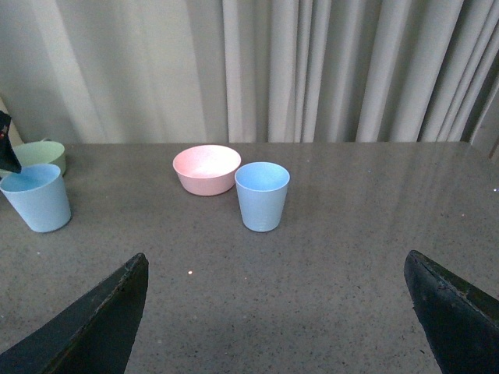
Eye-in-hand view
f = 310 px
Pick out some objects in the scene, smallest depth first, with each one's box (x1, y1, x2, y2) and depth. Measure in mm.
light blue cup: [0, 164, 71, 232]; 423 mm
light blue cup: [235, 162, 290, 232]; 487 mm
pink bowl: [173, 145, 241, 196]; 606 mm
white curtain: [0, 0, 499, 143]; 630 mm
light green bowl: [0, 141, 66, 178]; 632 mm

